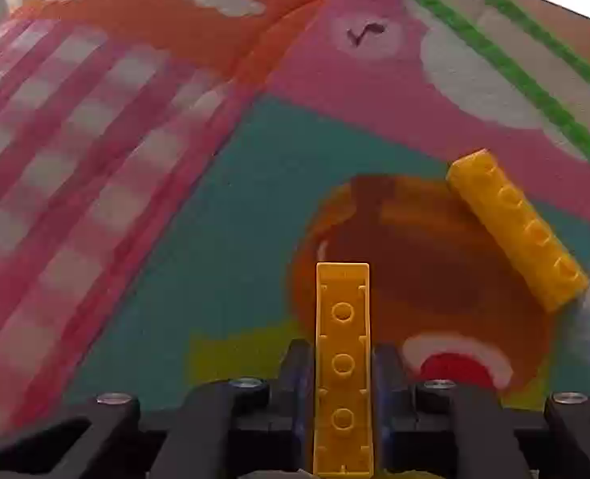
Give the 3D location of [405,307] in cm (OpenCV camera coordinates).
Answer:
(3.5, 2.2, 18.7)

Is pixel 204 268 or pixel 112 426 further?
pixel 204 268

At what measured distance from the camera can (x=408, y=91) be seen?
0.237 meters

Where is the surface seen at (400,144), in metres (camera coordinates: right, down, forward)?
(0.040, -0.036, 0.222)

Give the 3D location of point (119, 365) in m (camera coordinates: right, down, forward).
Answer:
(-0.053, 0.038, 0.173)

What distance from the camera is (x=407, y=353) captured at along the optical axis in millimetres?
180

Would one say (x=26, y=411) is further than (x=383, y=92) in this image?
No

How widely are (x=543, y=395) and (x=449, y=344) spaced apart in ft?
0.117

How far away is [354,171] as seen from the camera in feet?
0.701

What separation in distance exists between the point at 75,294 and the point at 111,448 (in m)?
0.116

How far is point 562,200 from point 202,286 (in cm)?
13.7

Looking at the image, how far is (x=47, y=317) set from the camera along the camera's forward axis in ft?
0.583

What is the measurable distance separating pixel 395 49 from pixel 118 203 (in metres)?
0.135

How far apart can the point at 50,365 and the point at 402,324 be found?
11.0 centimetres

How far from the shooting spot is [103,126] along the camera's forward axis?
21.7 centimetres

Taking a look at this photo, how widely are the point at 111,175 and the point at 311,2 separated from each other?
12.7 centimetres

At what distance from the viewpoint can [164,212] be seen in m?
0.200

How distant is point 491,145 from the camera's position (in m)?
0.225

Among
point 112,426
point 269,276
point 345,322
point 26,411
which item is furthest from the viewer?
point 269,276

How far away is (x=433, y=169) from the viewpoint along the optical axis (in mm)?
217

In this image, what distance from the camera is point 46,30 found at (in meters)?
0.247

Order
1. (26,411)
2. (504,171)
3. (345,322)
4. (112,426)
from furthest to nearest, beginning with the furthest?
1. (504,171)
2. (26,411)
3. (345,322)
4. (112,426)

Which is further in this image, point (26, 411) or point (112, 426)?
point (26, 411)
